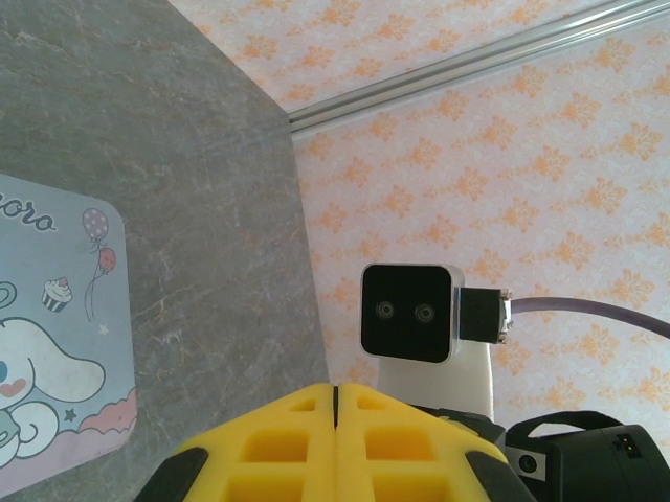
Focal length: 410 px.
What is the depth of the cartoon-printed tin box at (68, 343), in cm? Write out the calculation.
True span ≈ 12.7 cm
Edge pixels: (68, 192), (68, 469)
Span in pixels = 469 − 192 = 277 px
Distance from the camera = focal length × true span / span in pixels = 410 × 12.7 / 277 = 18.8 cm
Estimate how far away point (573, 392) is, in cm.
60.7
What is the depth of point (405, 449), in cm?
7.2
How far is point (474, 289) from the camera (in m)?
0.176
